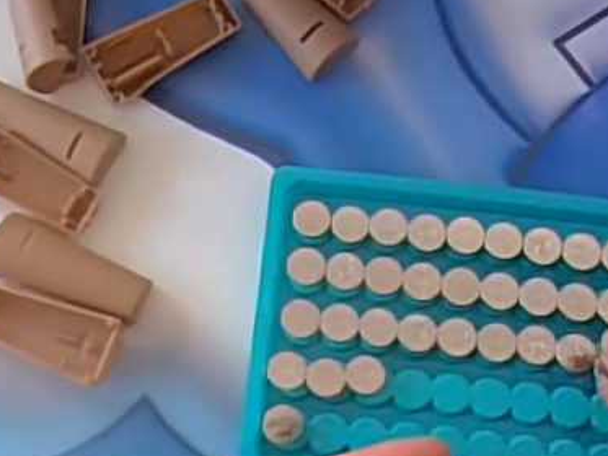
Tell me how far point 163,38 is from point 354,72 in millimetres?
63

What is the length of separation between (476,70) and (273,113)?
6.9 cm

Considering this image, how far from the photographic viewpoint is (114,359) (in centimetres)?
29.2

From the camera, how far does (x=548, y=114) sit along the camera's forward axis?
0.316 metres

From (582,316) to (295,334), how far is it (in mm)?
84

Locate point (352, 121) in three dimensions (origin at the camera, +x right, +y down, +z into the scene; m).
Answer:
(0.016, -0.035, 0.315)

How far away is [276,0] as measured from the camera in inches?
12.45

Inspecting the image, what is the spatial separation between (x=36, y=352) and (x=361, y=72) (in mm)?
138

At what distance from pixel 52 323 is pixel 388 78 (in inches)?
5.27

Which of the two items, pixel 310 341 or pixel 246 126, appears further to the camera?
pixel 246 126

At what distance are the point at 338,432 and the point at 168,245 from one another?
0.079m

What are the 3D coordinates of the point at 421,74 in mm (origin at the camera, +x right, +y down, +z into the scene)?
(39, -51, 321)

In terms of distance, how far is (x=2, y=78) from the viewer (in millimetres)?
313

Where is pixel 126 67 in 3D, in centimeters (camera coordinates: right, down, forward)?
(-5.7, -5.2, 31.0)

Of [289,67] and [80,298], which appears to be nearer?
[80,298]

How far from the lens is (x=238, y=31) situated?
318mm

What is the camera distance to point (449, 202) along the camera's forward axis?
0.974 ft

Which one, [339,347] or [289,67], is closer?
[339,347]

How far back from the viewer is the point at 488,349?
0.282 meters

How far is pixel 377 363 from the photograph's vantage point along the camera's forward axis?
0.278m

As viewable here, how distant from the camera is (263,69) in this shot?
318 millimetres
